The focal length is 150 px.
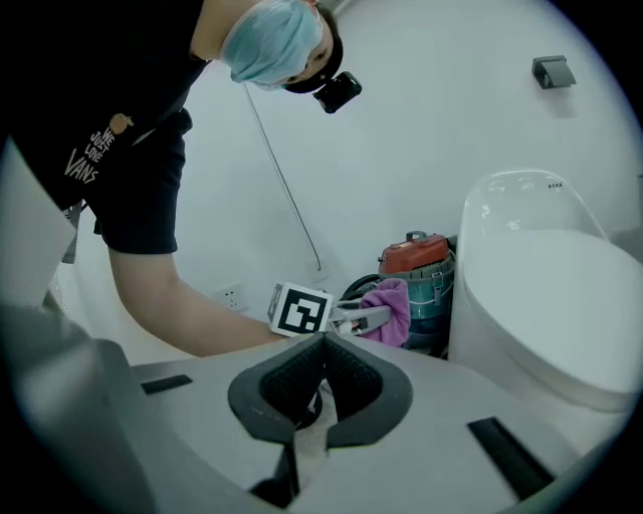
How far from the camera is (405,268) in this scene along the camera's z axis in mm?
513

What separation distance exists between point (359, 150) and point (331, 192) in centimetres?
42.2

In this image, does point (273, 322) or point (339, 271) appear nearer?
point (273, 322)

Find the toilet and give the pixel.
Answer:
[554,292]

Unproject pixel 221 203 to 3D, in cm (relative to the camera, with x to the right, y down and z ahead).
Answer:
(-32.8, -16.8, 42.7)

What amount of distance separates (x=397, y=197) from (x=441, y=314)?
697 mm

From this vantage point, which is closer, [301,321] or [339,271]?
[301,321]

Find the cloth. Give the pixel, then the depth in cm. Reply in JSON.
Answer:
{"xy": [400, 294], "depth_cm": 23.9}

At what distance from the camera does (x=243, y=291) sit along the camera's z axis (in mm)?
459

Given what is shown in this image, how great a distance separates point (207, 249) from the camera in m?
0.402

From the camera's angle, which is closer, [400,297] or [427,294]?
[400,297]

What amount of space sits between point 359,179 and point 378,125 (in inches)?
17.38

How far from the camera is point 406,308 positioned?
236 mm

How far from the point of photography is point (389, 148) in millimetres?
784

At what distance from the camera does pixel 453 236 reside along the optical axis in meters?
0.579

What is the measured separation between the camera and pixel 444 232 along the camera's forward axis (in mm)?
688

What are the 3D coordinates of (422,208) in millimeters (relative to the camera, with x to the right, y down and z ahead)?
(566, -263, 750)

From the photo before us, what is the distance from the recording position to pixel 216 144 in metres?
0.408

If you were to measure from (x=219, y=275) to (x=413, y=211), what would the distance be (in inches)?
38.91
